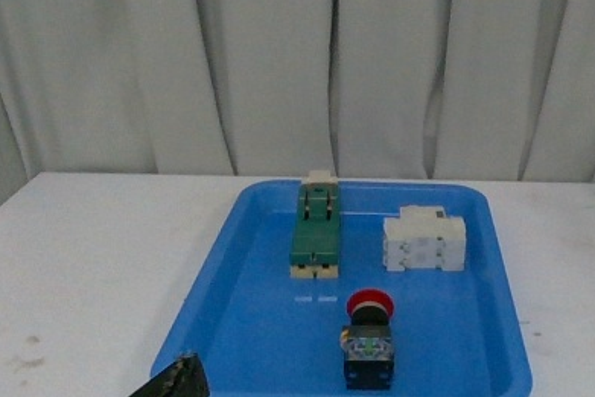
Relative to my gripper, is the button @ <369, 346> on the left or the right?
From what I can see, left.

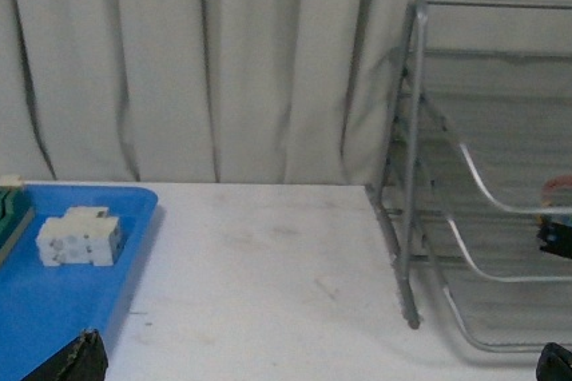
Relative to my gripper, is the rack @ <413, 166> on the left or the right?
From what I can see, right.

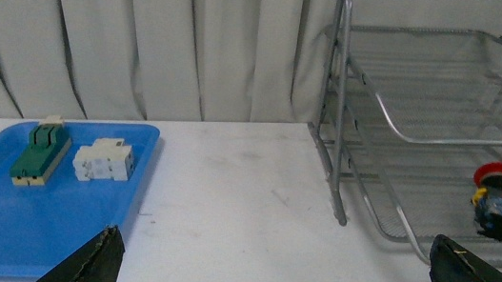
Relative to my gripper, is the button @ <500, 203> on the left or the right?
From what I can see, right.

